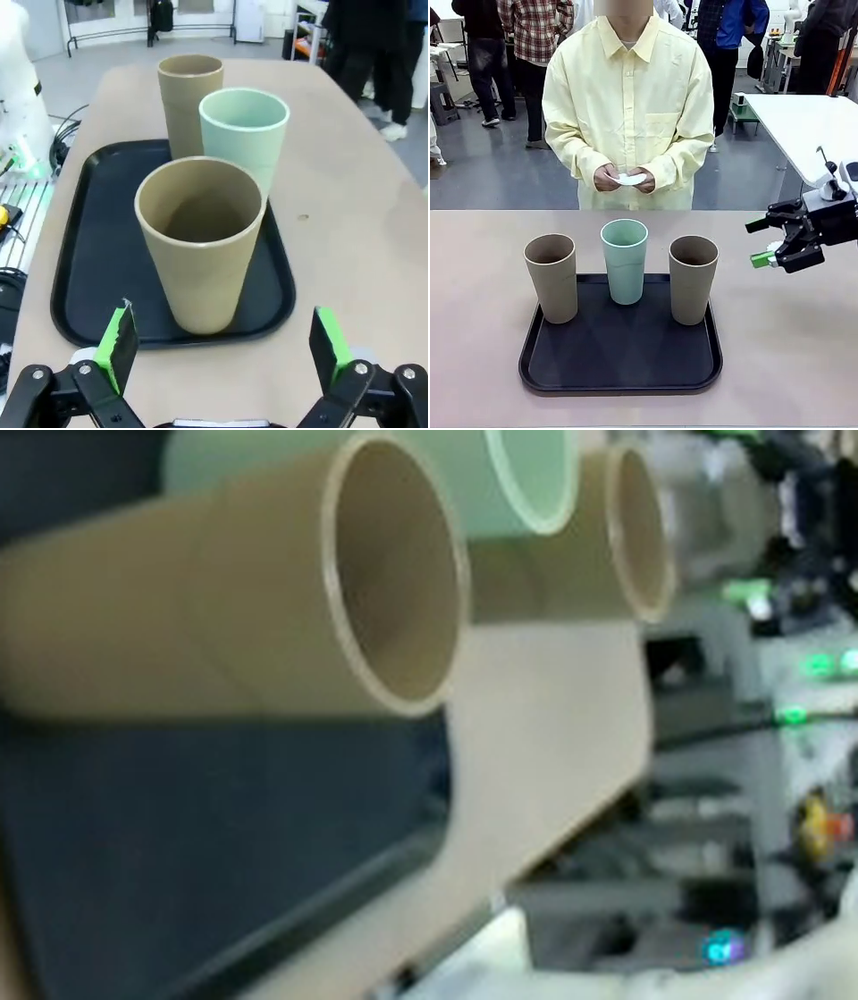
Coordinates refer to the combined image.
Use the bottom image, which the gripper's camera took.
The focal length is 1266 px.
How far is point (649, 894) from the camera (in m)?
2.509
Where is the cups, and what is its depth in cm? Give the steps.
Position in the image: (240, 618)
Endpoints: (220, 479), (223, 716)
Apparent size = √((223 − 220)² + (716 − 479)²) = 237 px
Physical size ≈ 7.4 cm
Depth = focal length × physical size ÷ apparent size = 1266 × 7.4 ÷ 237 = 39.5 cm
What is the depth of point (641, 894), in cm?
251.1
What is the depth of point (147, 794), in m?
0.504
